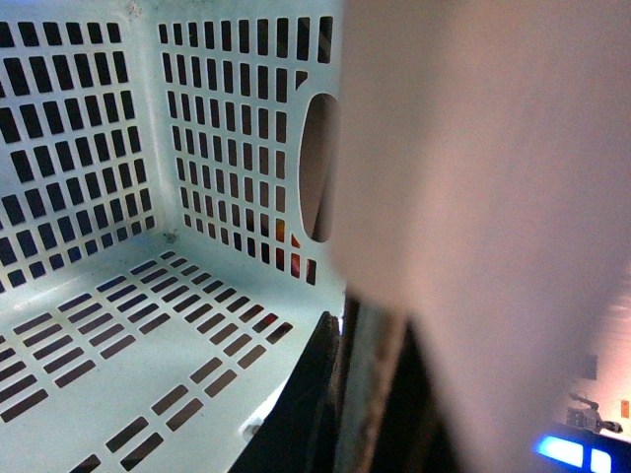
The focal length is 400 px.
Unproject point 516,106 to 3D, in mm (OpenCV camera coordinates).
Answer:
(59, -40, 115)

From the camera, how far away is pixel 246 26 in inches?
9.67

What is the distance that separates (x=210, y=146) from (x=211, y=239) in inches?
3.30

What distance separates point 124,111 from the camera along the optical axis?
0.30 meters

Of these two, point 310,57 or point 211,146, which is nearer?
point 310,57

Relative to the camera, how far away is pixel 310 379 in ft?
0.25

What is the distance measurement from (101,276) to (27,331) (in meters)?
0.07

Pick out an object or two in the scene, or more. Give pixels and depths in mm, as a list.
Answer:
- basket wall [228,129]: 289 mm

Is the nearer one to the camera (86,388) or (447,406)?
(447,406)

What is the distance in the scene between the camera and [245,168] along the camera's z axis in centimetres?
29.4

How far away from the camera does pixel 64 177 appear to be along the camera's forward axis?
0.29 m

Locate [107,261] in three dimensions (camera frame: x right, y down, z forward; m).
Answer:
(-0.175, 0.017, 0.332)

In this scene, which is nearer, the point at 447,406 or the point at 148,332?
the point at 447,406

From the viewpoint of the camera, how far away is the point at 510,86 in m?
0.11

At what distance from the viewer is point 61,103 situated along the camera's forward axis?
0.878ft

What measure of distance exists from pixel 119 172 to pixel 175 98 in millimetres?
76

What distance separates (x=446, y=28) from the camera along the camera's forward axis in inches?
4.00

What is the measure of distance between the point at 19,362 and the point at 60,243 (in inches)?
3.44
